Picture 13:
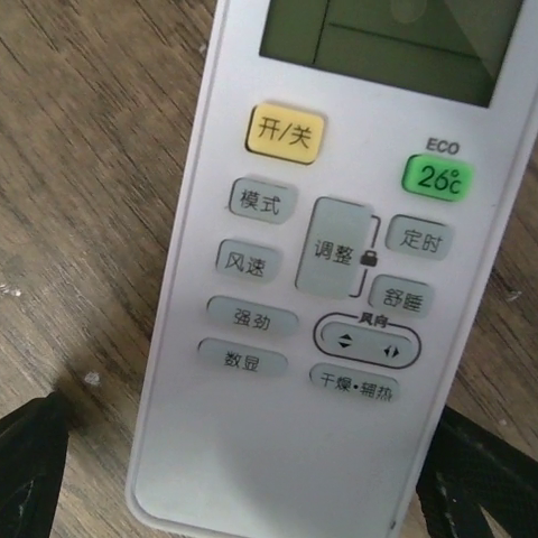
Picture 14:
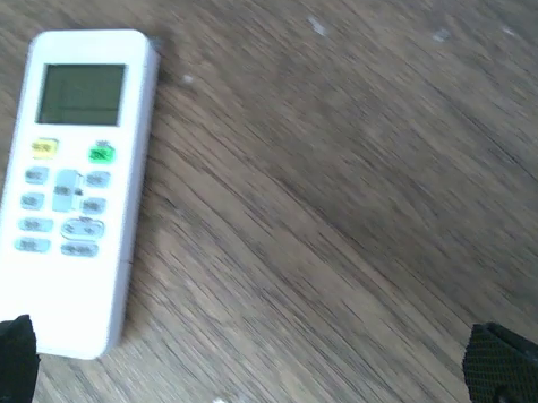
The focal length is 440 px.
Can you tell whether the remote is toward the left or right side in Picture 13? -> right
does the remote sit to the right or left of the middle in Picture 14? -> left
